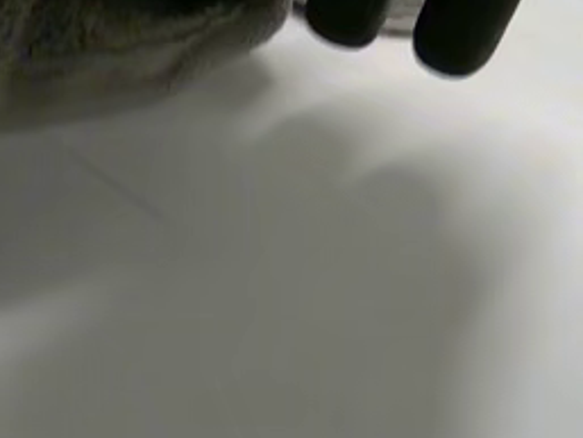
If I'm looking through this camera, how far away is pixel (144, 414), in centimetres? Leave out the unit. 21.9
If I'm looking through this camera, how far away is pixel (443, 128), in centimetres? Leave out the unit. 33.9
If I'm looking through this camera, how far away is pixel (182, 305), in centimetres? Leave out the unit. 24.7
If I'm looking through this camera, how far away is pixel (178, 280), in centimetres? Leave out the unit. 25.3
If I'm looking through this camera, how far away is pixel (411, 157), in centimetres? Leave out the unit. 32.2
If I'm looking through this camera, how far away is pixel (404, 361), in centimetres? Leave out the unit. 25.3
